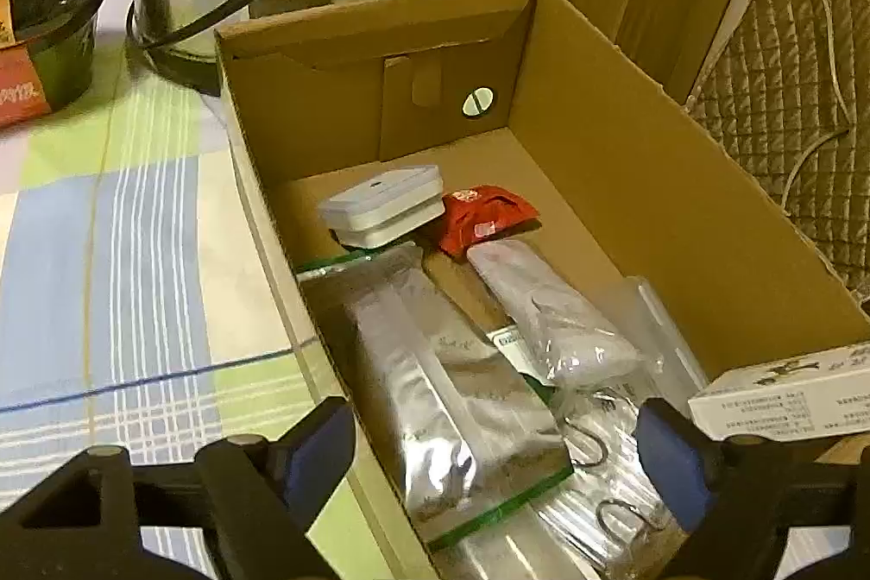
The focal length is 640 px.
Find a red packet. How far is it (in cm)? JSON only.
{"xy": [485, 219], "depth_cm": 39.8}
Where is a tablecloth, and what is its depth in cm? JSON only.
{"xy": [36, 264], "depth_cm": 33.5}
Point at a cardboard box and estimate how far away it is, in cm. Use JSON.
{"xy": [667, 152], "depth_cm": 33.6}
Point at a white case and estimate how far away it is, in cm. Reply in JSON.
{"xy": [387, 208], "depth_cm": 34.4}
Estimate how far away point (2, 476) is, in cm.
25.0
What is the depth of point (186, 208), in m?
0.386
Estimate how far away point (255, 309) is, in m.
0.349
